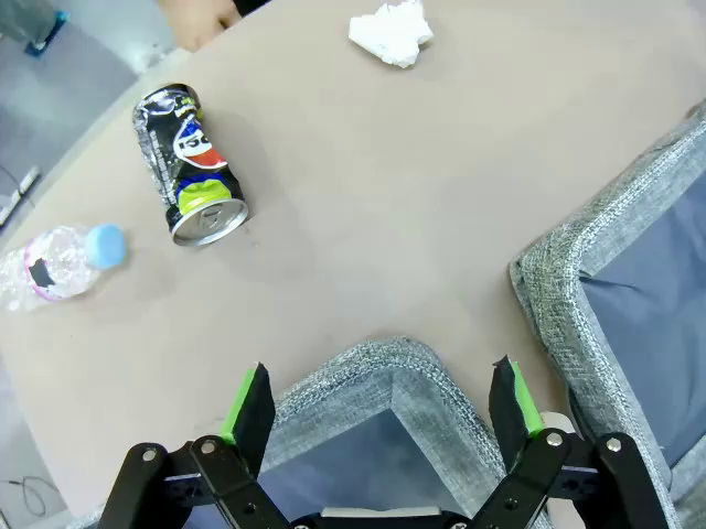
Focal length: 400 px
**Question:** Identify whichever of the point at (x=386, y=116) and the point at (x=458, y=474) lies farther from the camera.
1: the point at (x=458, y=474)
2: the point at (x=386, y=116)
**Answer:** 2

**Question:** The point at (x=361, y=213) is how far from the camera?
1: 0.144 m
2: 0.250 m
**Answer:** 2

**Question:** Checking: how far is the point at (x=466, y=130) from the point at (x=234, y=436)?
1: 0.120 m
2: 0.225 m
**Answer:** 2

